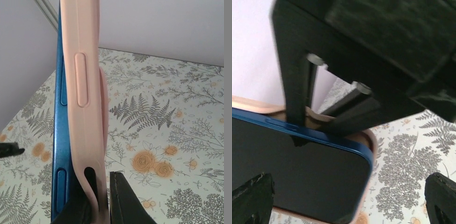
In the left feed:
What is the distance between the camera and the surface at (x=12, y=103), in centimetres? Roughly 69.2 centimetres.
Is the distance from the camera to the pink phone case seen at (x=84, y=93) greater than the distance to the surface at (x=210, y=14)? nope
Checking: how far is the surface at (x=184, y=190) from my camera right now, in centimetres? I'd say 33.7 centimetres.
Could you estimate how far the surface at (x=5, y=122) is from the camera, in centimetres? 69.7 centimetres.
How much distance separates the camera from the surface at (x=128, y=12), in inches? About 18.8 inches.
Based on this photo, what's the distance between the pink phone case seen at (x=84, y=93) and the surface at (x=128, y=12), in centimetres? About 47.2 centimetres.
